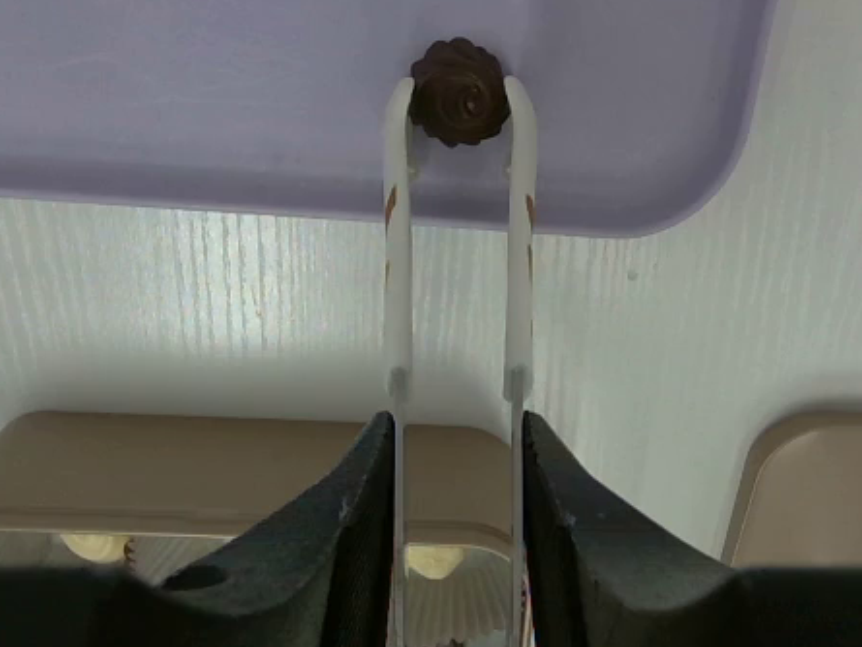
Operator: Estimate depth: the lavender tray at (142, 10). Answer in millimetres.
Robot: 206 millimetres.
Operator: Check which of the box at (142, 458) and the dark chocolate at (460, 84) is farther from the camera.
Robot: The box.
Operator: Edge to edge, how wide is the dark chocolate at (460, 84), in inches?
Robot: 1.0 inches.
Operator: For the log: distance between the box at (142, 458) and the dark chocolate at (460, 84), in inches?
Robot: 5.8 inches.
